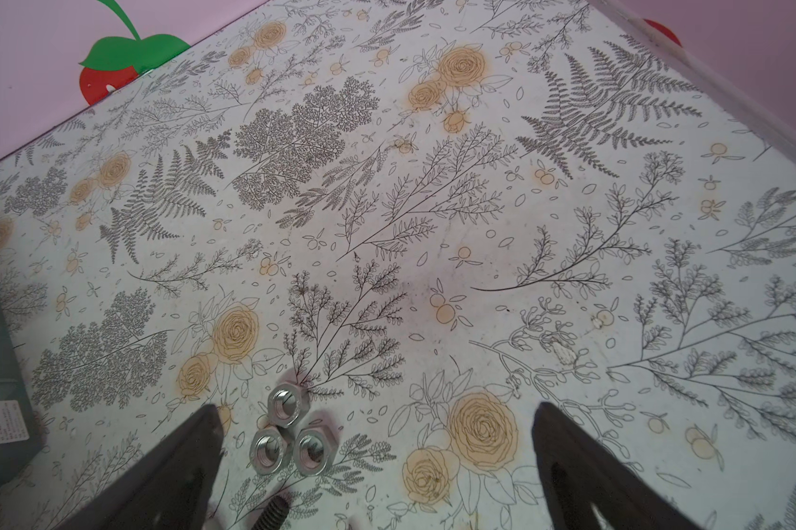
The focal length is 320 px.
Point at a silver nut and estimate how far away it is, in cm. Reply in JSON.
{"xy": [314, 445], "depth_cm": 20.3}
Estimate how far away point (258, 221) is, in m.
0.278
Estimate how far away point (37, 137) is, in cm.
41.9
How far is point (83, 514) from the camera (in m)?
0.060
